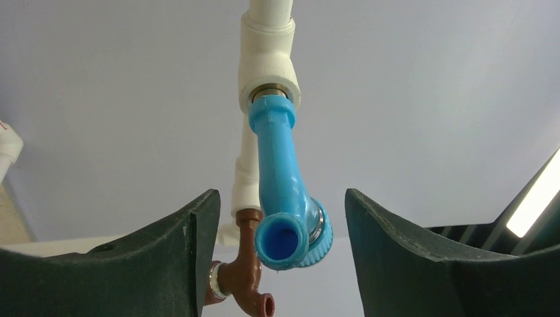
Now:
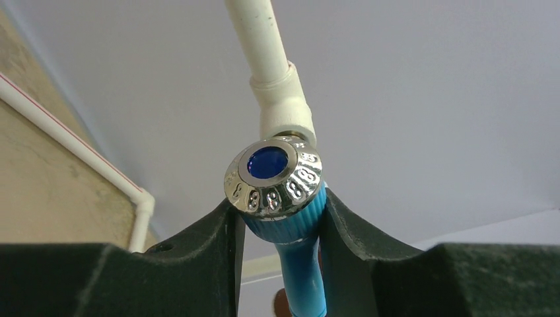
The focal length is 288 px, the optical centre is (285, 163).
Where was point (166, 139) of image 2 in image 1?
[63, 71]
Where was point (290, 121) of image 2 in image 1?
[284, 75]
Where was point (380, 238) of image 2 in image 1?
on the gripper
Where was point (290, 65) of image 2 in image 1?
[291, 17]
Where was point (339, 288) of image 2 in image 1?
on the gripper
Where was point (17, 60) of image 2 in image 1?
out of view
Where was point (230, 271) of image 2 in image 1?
on the gripper
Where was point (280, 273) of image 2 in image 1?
hidden
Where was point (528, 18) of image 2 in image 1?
[437, 69]
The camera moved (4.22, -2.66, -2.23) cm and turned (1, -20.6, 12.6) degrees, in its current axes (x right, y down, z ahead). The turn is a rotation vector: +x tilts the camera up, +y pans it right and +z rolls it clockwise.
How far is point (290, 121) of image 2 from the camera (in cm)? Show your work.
Match in image 1: (284, 75)
Lens distortion: small
Without the rotation = (284, 75) rotated by (-1, 20.6, -12.6) degrees = (371, 67)
Shift in x = 371 - 290 = 81 px
Pixels from centre = 371 - 285 = 86 px
Depth = (focal length * move right - pixels from centre * move ahead) / shift = (288 * 4.22 - 86 * (-2.23)) / 81 = (1215.36 - (-191.78)) / 81 = 1407.14 / 81 = 17.4 cm
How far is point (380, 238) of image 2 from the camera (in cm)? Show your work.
Match in image 1: it moves with the camera, so can't triangulate
Estimated depth: about 8.3 cm
